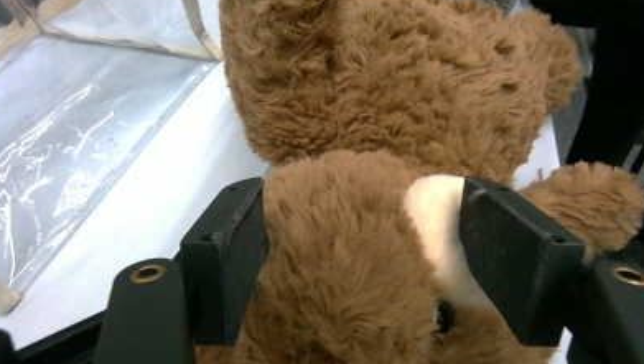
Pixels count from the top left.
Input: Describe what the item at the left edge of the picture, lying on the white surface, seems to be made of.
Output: It seems to be made of clear, shiny plastic with tan edging.
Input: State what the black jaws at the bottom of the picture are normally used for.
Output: gripping and picking up objects
Input: Which object has the greater depth, point (478, 145) or the cream muzzle near (434, 228)? Use a full sentence.
Output: Checking point (478, 145) against the cream muzzle near (434, 228), the farther from the camera turns out to be point (478, 145).
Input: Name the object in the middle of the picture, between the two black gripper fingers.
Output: a brown teddy bear
